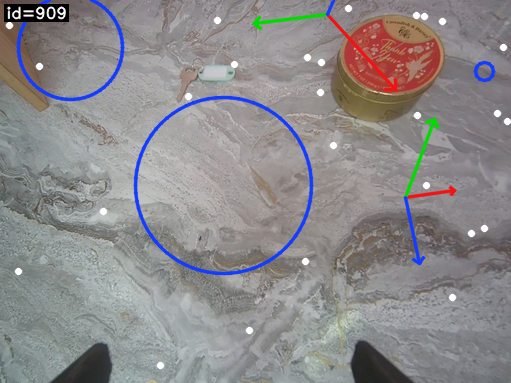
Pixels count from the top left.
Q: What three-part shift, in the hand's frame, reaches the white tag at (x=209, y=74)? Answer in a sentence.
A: Relative to the gripper's fingertips, the white tag at (x=209, y=74) is positioned 2 centimetres to the left, 10 centimetres up and 30 centimetres forward.
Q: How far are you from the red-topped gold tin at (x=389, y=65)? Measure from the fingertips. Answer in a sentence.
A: Right now, the red-topped gold tin at (x=389, y=65) is 30 centimetres from the gripper tips.
